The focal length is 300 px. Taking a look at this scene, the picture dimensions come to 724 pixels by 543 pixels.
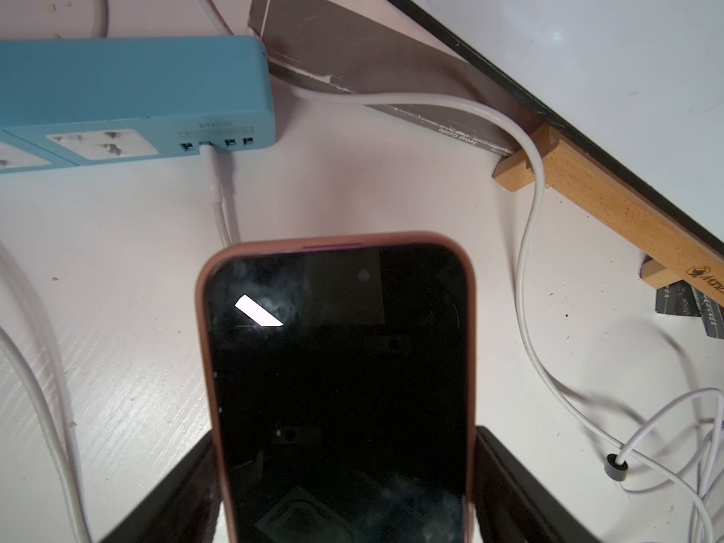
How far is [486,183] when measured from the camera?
0.731ft

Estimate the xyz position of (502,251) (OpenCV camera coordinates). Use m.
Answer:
(0.102, -0.014, 0.228)

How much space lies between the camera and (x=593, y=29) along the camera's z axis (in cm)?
14.1

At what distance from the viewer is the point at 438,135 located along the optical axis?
0.693 ft

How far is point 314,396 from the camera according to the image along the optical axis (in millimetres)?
79

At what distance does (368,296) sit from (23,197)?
193 millimetres

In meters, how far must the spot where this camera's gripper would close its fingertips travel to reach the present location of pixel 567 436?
0.236

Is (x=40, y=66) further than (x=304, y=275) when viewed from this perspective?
Yes

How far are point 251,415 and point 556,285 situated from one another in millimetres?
244

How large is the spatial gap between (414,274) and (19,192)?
204 millimetres

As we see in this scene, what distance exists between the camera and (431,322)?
0.259 feet

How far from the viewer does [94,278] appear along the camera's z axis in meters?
0.156

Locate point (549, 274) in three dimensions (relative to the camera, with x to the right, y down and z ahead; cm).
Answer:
(14.3, 0.2, 24.1)

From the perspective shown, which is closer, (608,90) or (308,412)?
(308,412)

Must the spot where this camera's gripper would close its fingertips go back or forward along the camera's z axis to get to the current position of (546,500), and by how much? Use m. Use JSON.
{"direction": "back", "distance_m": 0.028}

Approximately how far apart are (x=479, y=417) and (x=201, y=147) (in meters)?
0.243

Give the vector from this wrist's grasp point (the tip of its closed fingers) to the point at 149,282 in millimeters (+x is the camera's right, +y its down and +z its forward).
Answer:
(-114, -44, 68)

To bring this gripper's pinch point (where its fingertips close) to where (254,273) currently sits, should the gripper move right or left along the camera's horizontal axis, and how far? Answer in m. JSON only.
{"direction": "left", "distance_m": 0.022}

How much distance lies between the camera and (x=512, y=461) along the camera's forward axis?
0.079 metres

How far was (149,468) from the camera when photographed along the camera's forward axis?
6.54 inches

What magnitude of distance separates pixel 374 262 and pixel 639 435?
296 mm

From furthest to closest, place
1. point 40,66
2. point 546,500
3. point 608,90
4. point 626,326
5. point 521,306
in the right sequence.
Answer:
point 626,326
point 521,306
point 608,90
point 40,66
point 546,500

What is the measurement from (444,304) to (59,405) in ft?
0.670

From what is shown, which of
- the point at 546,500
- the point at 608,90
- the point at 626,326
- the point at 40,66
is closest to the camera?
the point at 546,500

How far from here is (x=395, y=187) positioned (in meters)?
0.203

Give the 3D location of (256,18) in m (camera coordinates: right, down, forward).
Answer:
(-0.058, -0.130, 0.163)

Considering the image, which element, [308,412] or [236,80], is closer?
[308,412]
